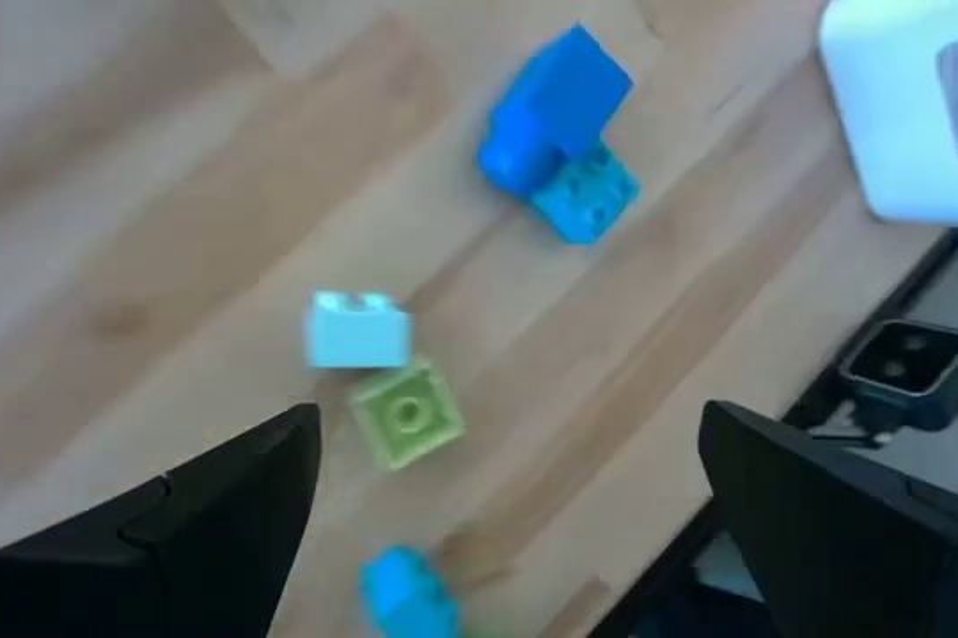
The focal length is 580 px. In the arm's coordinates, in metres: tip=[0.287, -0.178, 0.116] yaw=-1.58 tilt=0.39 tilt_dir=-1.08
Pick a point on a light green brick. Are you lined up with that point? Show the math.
Light green brick: at (407, 413)
Going straight down, the gripper lands at: (399, 336)
Offset right in the image ≈ 0.004 m
Offset up in the image ≈ -0.032 m
Image right, in the arm's axes = (cos(yaw), sin(yaw)) = (cos(-1.58), sin(-1.58)) = (-0.009, -1.000)
Image up, in the arm's axes = (-sin(yaw), cos(yaw)) = (1.000, -0.009)
Move = offset right × image right + offset up × image up = 0.004 × (-0.009, -1.000) + (-0.032) × (1.000, -0.009) = (-0.032, -0.004) m
Goal = tip + move = (0.287, -0.178) + (-0.032, -0.004) = (0.255, -0.182) m
Length of the move = √((-0.032)² + (-0.004)²) = 0.032 m
Lined up (within 0.02 m)? 0.032 ≥ 0.02, so no
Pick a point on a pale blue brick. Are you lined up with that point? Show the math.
Pale blue brick: at (359, 332)
Going straight down, the gripper lands at: (399, 336)
Offset right in the image ≈ -0.014 m
Offset up in the image ≈ 0.002 m
Image right, in the arm's axes = (cos(yaw), sin(yaw)) = (cos(-1.58), sin(-1.58)) = (-0.009, -1.000)
Image up, in the arm's axes = (-sin(yaw), cos(yaw)) = (1.000, -0.009)
Move = offset right × image right + offset up × image up = -0.014 × (-0.009, -1.000) + 0.002 × (1.000, -0.009) = (0.002, 0.014) m
Goal = tip + move = (0.287, -0.178) + (0.002, 0.014) = (0.289, -0.164) m
Length of the move = √(0.002² + 0.014²) = 0.014 m
Lined up (within 0.02 m)? 0.014 < 0.02, so yes
